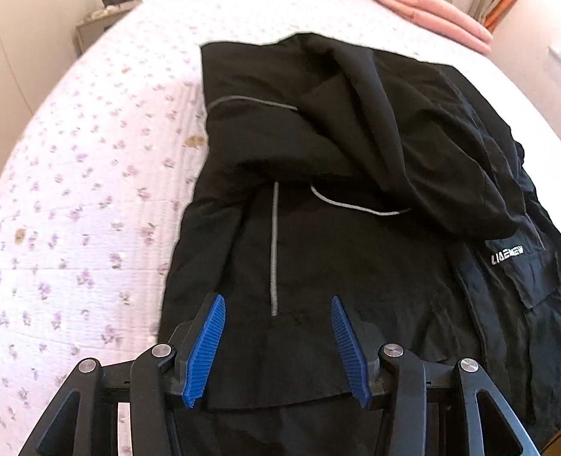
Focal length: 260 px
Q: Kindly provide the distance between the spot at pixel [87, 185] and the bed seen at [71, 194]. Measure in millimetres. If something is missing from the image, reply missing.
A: Approximately 21 mm
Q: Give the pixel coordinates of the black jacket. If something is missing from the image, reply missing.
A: [350, 237]
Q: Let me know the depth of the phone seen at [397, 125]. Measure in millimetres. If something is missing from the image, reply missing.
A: missing
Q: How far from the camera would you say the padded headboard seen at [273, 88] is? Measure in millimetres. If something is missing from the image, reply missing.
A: missing
